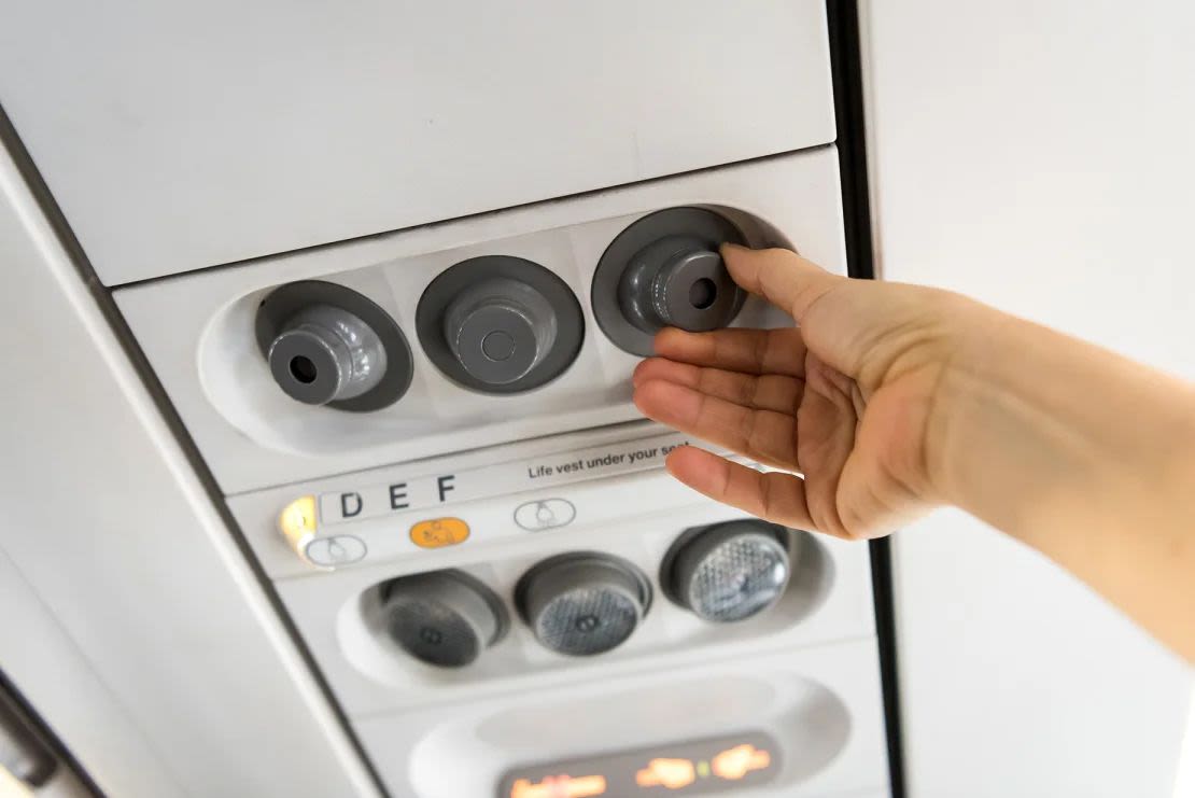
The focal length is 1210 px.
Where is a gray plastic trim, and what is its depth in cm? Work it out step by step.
Location: (500, 271)
Edge pixels: (416, 308), (584, 331)
Apparent size = sqrt((584 - 416)**2 + (331 - 308)**2) = 170 px
Real size ~ 5.4 cm
Depth = focal length * real size / apparent size = 1210 * 5.4 / 170 = 38.4 cm
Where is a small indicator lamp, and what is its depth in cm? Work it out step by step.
Location: (299, 526)
Edge pixels: (299, 498), (300, 558)
Apparent size = sqrt((300 - 299)**2 + (558 - 498)**2) = 60 px
Real size ~ 2.0 cm
Depth = focal length * real size / apparent size = 1210 * 2.0 / 60 = 40.3 cm
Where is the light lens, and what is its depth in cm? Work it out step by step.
Location: (731, 571)
Edge pixels: (674, 589), (788, 554)
Apparent size = sqrt((788 - 674)**2 + (589 - 554)**2) = 119 px
Real size ~ 4.3 cm
Depth = focal length * real size / apparent size = 1210 * 4.3 / 119 = 43.7 cm
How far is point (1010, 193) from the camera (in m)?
0.348
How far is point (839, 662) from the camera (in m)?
0.453
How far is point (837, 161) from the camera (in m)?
0.351
